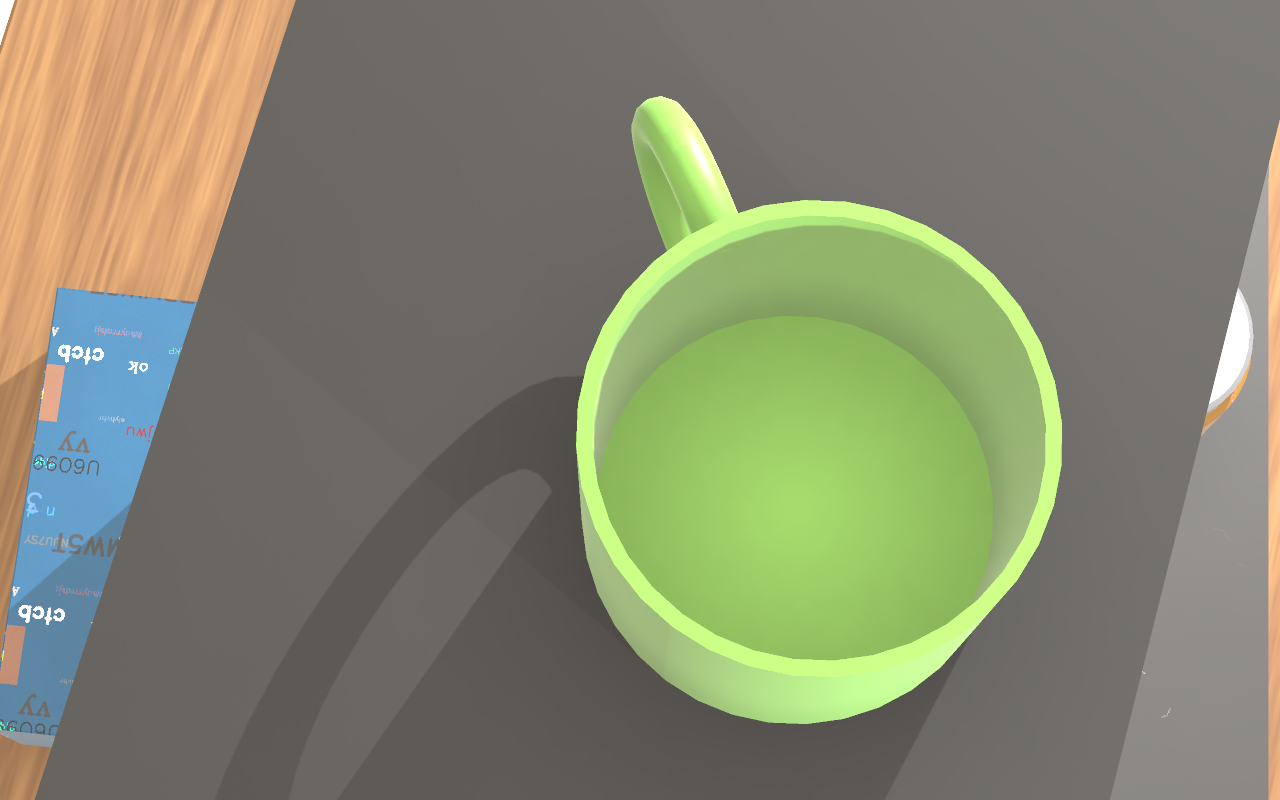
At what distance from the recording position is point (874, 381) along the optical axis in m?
0.631

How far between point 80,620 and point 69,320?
128 millimetres

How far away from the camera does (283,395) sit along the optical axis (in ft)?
2.079

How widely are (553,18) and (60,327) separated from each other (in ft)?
2.106

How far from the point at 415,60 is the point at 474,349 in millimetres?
67

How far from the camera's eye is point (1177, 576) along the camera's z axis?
1299mm

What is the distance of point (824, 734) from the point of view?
0.619 metres

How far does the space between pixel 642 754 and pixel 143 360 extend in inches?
26.37

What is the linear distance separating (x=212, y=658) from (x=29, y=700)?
621mm

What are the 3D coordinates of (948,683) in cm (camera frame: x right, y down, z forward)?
(6.5, 6.0, 62.2)

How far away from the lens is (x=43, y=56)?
53.03 inches

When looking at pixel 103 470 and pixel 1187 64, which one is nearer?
pixel 1187 64

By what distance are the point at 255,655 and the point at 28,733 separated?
24.62 inches

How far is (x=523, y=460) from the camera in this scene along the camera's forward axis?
63.1cm

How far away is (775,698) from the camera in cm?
57.7

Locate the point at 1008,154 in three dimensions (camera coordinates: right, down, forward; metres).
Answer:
(0.081, -0.054, 0.646)

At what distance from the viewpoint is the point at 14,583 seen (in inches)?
48.31

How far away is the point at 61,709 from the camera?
3.990 ft

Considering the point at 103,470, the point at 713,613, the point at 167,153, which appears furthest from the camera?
the point at 167,153

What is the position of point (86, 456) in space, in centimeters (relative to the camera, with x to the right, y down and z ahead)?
(-23.2, 2.4, 123.9)

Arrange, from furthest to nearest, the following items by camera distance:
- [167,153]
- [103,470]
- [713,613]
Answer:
[167,153], [103,470], [713,613]

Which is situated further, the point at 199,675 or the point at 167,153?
the point at 167,153

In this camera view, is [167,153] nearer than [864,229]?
No
